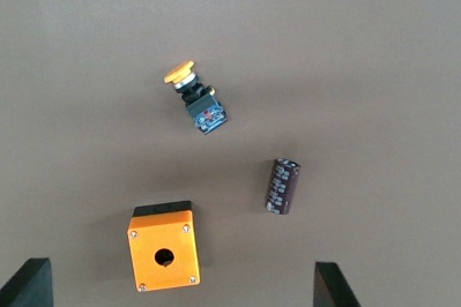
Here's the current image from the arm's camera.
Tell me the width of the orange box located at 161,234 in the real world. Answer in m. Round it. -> 0.07 meters
